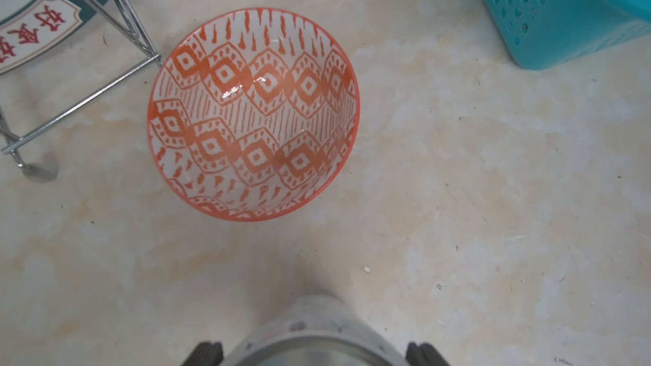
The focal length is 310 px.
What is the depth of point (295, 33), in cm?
18.2
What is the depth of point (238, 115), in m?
0.21
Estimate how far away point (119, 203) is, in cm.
21.7
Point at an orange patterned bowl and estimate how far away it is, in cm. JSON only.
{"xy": [255, 98], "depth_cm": 21.3}
